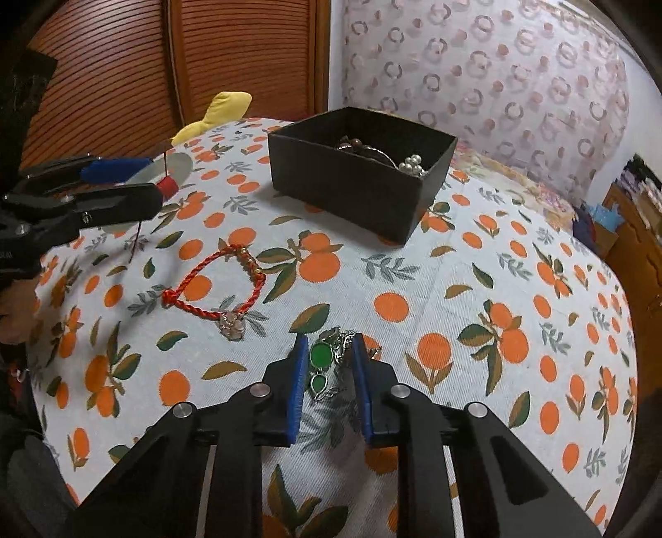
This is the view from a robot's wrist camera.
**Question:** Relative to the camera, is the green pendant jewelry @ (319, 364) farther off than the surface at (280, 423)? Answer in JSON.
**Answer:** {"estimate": true}

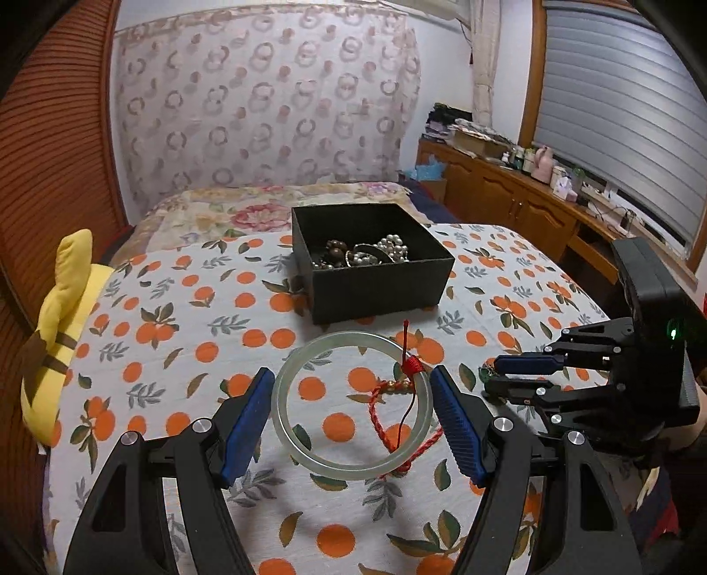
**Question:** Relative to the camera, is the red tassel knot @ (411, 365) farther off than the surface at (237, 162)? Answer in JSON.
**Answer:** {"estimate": false}

